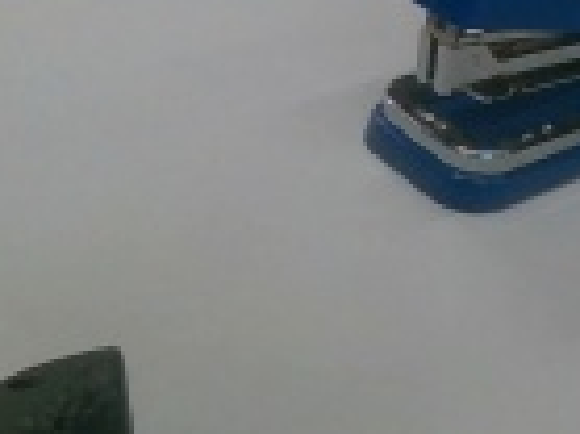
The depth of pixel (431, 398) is 7.8 in.
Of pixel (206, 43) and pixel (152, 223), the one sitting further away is pixel (206, 43).
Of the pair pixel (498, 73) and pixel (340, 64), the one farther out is pixel (340, 64).
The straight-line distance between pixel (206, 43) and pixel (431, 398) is 7.3 in.
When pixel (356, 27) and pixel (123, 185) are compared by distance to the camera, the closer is pixel (123, 185).
